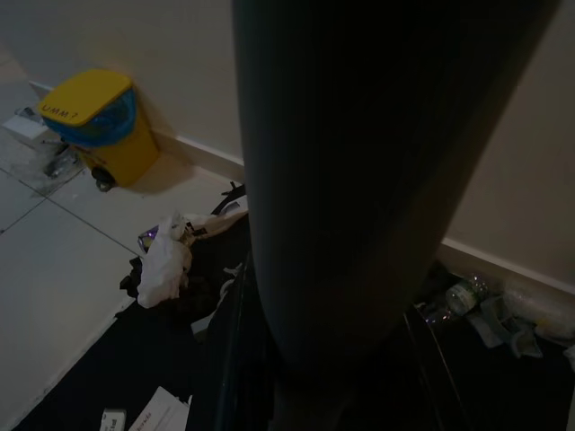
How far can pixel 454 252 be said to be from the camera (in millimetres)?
592

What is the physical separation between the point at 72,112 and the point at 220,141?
32.1 centimetres

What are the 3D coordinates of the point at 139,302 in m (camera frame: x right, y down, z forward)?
(-0.248, 0.143, 0.591)

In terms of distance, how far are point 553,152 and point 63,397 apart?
2.567 ft

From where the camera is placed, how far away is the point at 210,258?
698 millimetres

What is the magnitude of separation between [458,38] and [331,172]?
0.066ft

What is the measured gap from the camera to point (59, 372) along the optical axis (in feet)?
2.005

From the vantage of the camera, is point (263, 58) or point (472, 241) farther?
point (472, 241)

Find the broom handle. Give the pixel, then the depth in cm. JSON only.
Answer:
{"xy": [340, 179], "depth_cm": 4.7}

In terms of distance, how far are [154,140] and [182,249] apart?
0.376 m

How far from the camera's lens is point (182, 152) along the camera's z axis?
87.0 cm

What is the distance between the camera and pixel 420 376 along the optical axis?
0.062 metres

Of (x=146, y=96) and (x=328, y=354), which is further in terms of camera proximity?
(x=146, y=96)

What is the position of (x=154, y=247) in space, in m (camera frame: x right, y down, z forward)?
(-0.236, 0.055, 0.622)

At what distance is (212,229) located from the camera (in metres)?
0.721

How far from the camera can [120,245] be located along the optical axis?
0.764 m

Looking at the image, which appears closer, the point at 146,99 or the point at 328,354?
the point at 328,354

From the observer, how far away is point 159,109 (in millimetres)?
811
